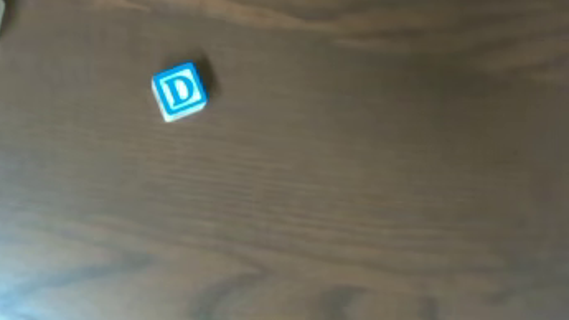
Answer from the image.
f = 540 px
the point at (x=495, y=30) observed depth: 457 mm
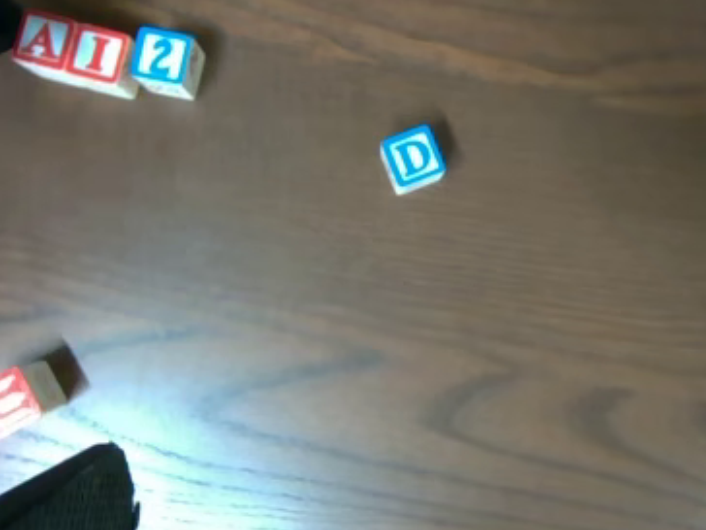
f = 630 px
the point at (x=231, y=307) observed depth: 393 mm
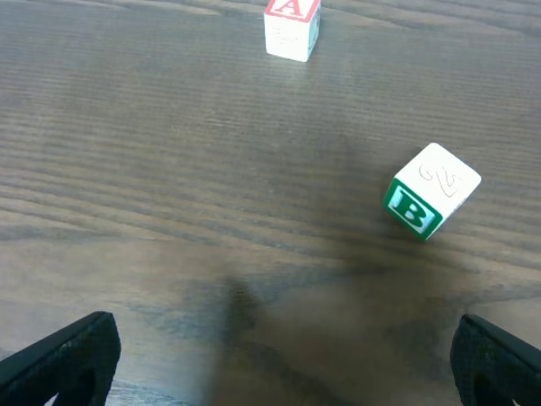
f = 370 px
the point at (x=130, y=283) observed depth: 185 mm
